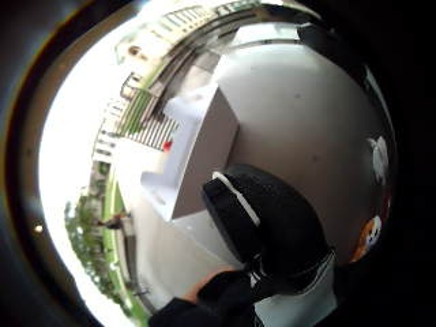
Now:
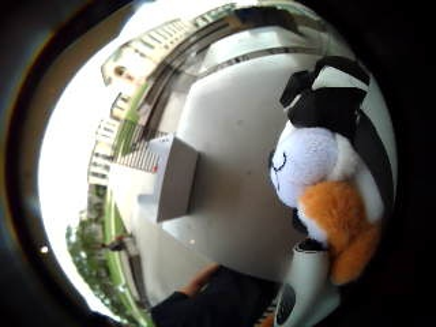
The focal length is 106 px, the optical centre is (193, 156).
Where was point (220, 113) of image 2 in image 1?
[268, 84]
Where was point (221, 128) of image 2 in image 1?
[273, 100]
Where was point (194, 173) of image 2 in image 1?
[234, 153]
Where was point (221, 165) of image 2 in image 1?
[278, 144]
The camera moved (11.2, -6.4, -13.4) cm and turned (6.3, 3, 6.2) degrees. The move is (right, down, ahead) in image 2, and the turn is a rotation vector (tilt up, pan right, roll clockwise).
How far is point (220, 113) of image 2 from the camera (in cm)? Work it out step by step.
Same point in image 1: (268, 84)
Lens distortion: too large to triangulate
Depth by eye: about 47.4 cm
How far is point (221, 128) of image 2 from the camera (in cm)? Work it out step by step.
Same point in image 1: (273, 100)
Lens distortion: too large to triangulate
Depth by eye: about 44.3 cm
